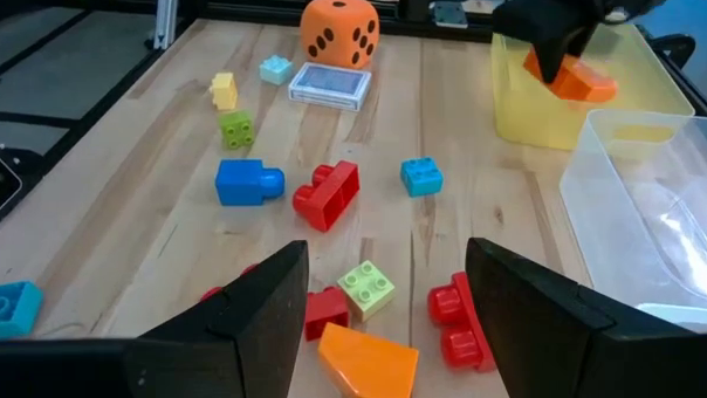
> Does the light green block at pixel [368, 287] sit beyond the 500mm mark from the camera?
no
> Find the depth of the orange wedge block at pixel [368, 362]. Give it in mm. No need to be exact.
235mm
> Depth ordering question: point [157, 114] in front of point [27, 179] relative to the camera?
no
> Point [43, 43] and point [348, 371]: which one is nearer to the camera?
point [348, 371]
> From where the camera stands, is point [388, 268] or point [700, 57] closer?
point [388, 268]
